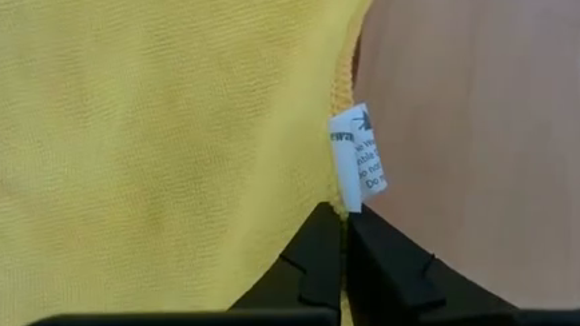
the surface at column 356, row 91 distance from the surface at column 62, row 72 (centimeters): 11.0
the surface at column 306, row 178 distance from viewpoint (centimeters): 14.2
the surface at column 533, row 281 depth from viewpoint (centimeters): 16.5
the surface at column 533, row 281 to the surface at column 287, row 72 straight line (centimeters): 12.3
